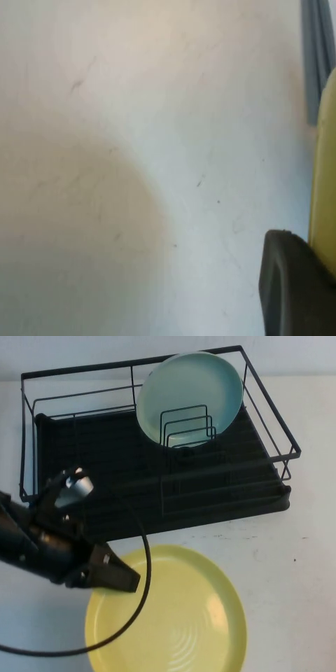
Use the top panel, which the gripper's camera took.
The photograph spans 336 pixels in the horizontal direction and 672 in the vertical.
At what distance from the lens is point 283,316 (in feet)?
0.270

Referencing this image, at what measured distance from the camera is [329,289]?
0.089 metres

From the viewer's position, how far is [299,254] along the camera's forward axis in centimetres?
10.3

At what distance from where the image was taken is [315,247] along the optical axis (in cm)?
10.0

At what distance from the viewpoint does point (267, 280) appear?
11.1cm

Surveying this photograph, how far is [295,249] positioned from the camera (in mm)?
108

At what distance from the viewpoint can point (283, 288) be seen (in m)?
0.090

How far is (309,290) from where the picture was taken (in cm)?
8.8

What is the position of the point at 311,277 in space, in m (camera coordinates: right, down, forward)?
(0.031, 0.024, 0.093)

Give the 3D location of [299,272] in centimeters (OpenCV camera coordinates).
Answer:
(2.9, 2.3, 9.5)

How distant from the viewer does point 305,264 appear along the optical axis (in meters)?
0.098
